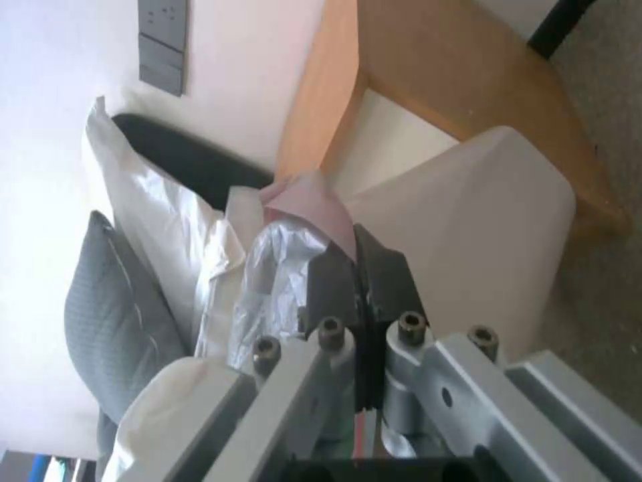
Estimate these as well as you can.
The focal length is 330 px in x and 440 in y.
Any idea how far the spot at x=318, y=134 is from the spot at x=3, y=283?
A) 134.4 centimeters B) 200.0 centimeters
A) 134.4 centimeters
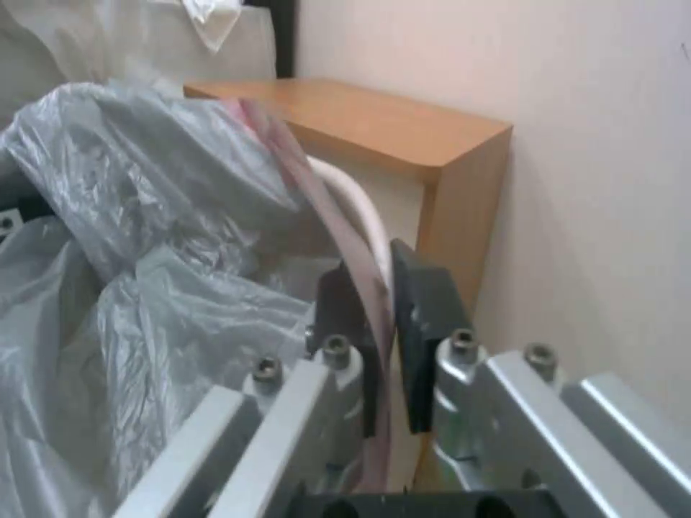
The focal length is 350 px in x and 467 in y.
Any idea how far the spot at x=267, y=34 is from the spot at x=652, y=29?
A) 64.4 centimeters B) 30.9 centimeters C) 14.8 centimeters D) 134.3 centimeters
A) 64.4 centimeters
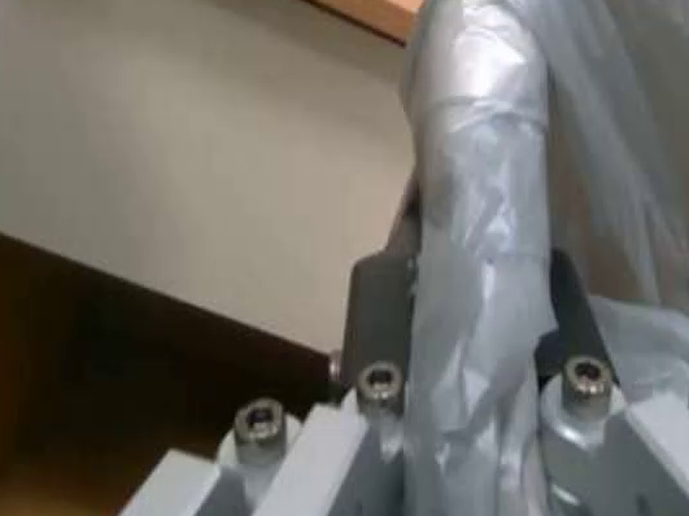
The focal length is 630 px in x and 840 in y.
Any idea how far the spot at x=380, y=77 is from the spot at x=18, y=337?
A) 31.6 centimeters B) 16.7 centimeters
A) 31.6 centimeters
